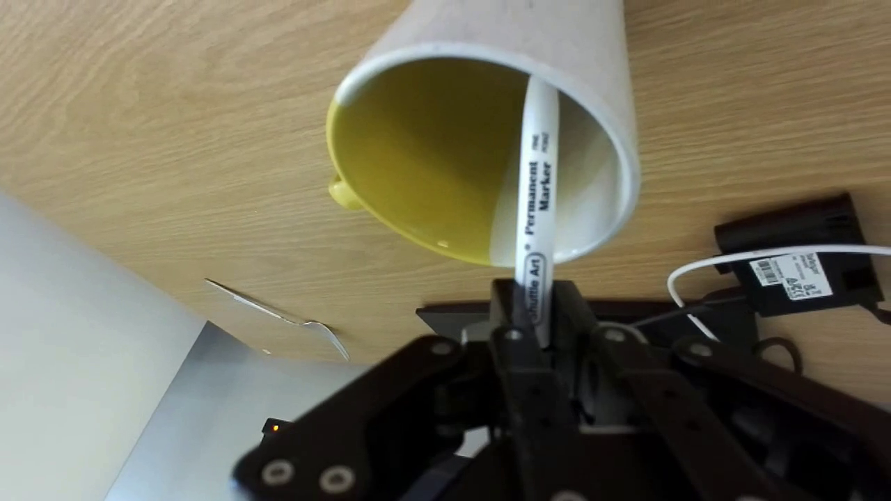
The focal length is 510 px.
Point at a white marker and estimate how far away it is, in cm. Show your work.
Location: (537, 232)
Opposite edges: (518, 210), (554, 212)
Apparent size = √((554 - 518)² + (212 - 210)²) = 36 px
Physical size ≈ 1.0 cm
Depth = focal length · physical size / apparent size = 510 · 1.0 / 36 = 14.2 cm
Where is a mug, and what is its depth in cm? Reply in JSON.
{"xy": [425, 112], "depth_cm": 21.8}
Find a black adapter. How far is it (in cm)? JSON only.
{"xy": [793, 282], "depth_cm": 29.7}
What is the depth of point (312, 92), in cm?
30.1
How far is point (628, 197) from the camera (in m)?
0.145
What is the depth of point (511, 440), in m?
0.086
